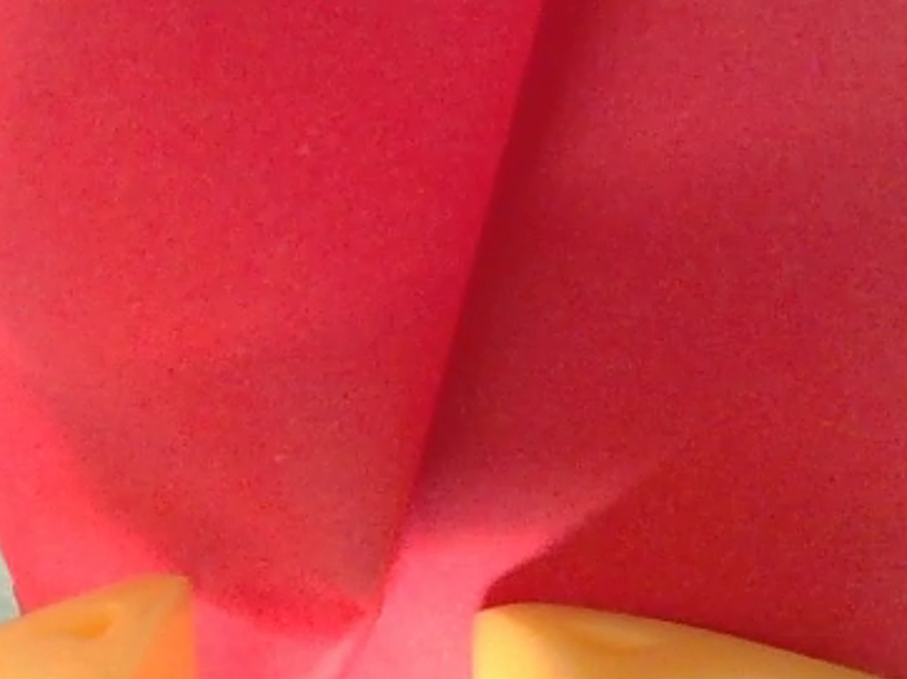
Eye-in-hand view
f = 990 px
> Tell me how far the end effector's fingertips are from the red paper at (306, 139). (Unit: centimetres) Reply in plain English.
From the end effector fingertips to the red paper at (306, 139) it is 4.8 cm.
